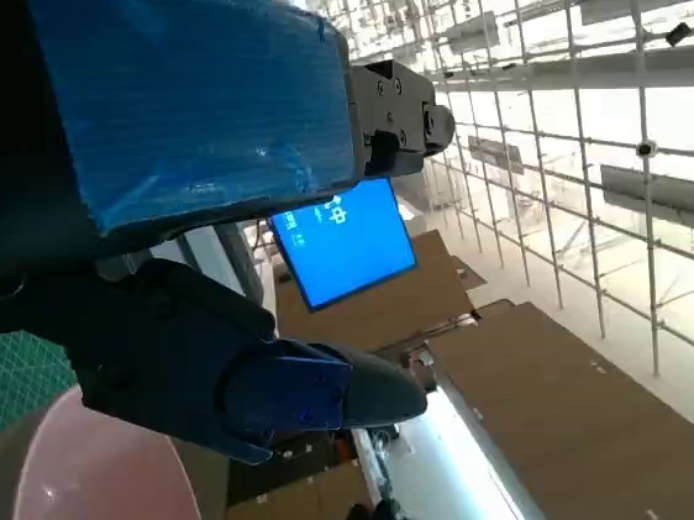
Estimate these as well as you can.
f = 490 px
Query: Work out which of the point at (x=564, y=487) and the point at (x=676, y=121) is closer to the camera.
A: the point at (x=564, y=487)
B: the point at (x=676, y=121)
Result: A: the point at (x=564, y=487)
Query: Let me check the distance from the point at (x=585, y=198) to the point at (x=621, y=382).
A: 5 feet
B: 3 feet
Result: A: 5 feet
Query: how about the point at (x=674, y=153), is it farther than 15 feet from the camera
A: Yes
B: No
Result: B: No
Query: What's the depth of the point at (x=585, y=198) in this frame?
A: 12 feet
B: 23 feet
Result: A: 12 feet
